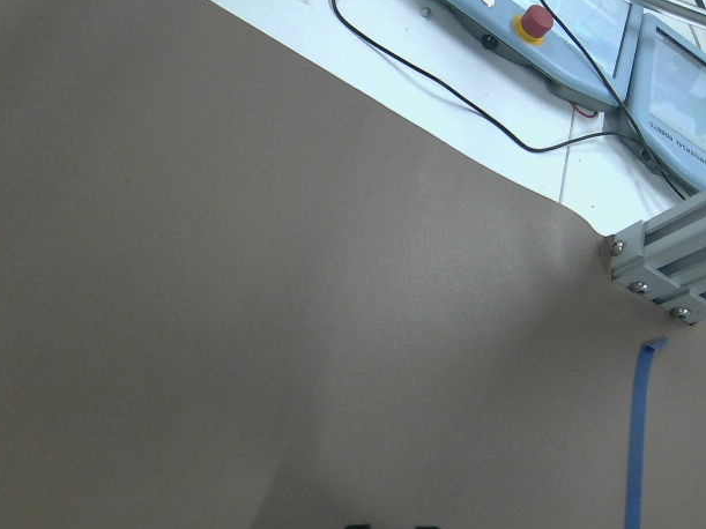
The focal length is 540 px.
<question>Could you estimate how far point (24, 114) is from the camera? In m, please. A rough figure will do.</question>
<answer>0.22</answer>
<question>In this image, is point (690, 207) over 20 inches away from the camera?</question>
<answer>No</answer>
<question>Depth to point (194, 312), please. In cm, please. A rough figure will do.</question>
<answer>22</answer>
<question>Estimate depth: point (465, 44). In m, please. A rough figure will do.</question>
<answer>0.53</answer>
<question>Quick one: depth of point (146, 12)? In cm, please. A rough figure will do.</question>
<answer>26</answer>
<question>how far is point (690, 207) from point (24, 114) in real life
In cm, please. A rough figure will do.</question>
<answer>32</answer>
